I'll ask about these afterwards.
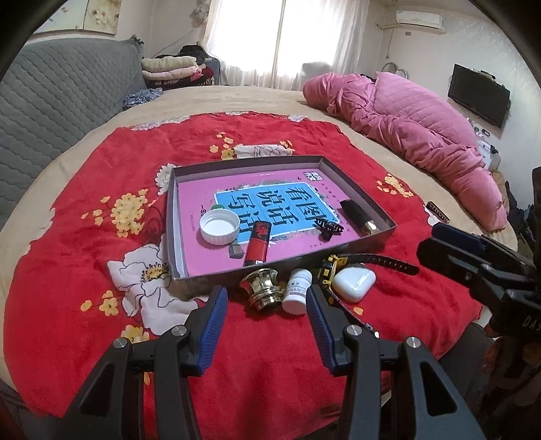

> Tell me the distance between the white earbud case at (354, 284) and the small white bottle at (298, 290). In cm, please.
7.3cm
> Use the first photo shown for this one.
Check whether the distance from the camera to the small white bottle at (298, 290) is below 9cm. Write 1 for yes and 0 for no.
0
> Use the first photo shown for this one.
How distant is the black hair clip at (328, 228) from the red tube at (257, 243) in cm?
10.0cm
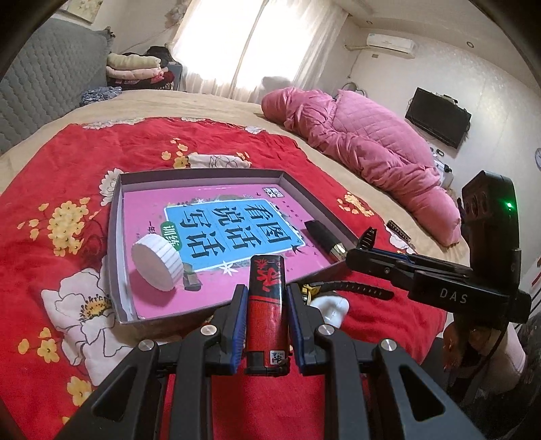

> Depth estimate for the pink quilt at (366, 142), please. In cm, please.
74.3cm
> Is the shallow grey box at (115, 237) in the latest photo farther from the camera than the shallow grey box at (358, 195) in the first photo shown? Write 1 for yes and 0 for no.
0
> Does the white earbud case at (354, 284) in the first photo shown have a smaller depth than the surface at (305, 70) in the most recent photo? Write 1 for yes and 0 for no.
1
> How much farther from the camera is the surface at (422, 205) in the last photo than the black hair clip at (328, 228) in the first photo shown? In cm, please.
32.0cm
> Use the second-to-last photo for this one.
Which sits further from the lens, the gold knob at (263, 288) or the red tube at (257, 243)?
the red tube
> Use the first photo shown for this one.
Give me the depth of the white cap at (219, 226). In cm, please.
26.2cm
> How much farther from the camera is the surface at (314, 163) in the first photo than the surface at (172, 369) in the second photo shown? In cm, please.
35.1cm
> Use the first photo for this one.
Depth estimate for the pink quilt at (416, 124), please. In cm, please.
60.5cm
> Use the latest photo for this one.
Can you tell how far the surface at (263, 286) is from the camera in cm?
12.2cm
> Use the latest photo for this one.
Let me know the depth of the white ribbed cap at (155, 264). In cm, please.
14.7cm
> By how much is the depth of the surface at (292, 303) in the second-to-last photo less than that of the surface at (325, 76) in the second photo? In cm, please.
225.5cm
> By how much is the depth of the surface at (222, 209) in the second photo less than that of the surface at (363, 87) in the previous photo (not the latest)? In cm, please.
49.0cm
